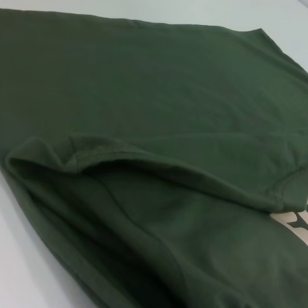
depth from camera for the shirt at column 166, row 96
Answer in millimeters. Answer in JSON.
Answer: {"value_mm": 393}
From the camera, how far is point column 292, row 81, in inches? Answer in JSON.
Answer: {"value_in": 21.2}
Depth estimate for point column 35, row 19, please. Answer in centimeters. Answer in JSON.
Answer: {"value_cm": 41.9}
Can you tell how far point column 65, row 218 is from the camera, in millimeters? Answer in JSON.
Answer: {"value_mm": 241}
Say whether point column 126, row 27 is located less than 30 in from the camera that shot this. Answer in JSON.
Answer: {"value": true}
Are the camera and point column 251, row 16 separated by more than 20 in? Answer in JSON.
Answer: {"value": true}
